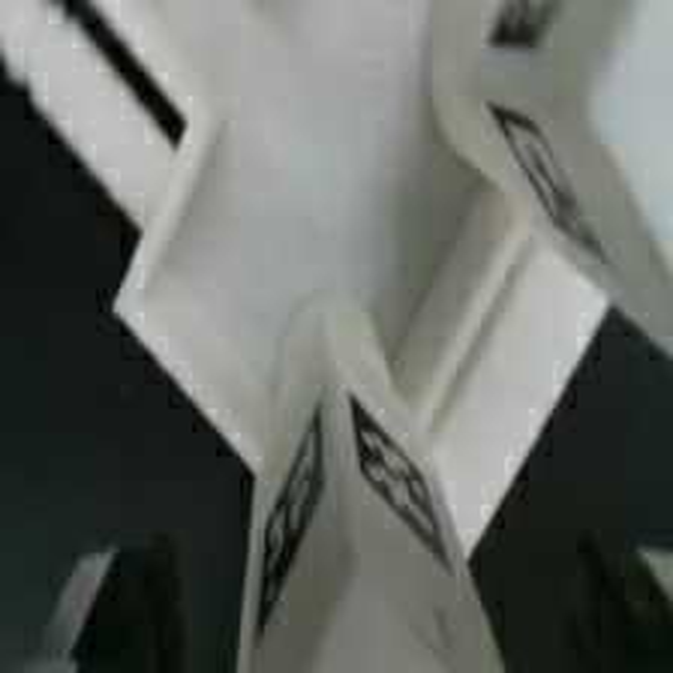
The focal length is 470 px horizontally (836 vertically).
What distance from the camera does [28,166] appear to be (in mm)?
131

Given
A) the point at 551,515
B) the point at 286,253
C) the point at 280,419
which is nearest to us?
the point at 280,419

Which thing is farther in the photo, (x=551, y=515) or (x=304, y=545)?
(x=551, y=515)

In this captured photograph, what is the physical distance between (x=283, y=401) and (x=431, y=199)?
55 mm

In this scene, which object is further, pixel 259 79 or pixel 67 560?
pixel 67 560

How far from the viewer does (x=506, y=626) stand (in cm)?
17.1

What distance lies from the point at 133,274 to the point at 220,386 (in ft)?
0.085

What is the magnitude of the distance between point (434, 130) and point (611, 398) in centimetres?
8.0

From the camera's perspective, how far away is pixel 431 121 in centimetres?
13.6

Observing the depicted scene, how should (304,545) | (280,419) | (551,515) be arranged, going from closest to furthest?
(304,545) < (280,419) < (551,515)

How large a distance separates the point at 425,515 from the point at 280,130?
7.5 cm

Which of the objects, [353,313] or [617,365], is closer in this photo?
[353,313]

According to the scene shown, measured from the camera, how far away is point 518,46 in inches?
2.98

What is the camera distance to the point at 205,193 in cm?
13.5

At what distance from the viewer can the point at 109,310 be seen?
0.140 m

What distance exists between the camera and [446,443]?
12.5 cm

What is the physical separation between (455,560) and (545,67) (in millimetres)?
51

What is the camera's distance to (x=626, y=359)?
0.511 ft

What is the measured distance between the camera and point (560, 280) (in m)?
0.118

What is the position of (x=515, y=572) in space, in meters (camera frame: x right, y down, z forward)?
(0.061, 0.048, 0.167)

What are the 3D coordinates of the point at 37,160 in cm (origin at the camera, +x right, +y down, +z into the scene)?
(-8.4, -2.6, 13.1)

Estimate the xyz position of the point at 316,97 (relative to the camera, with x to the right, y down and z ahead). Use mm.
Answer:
(-7, -37, 132)

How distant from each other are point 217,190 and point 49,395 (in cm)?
6.3
